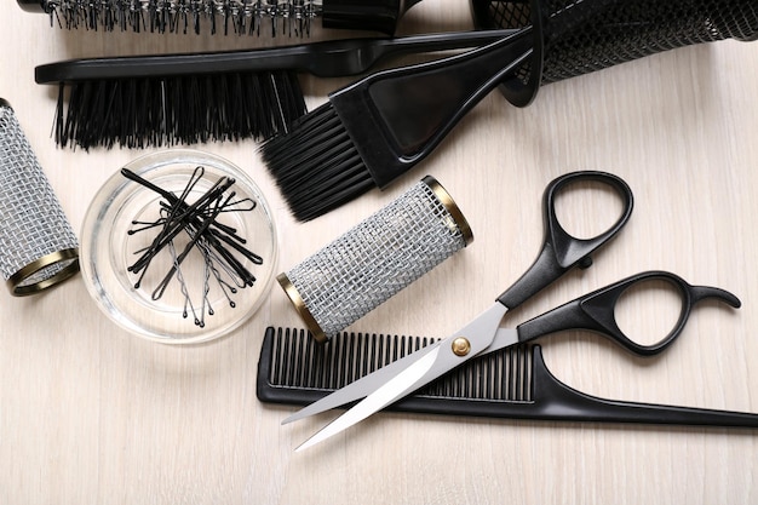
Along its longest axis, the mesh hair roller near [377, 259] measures 0.069 m.
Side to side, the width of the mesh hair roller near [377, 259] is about 0.028 m.
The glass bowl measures 0.072 m across.
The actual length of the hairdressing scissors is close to 0.170 m.
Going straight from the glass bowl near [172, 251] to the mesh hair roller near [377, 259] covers 0.077 m.
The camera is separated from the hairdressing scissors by 0.464 m.
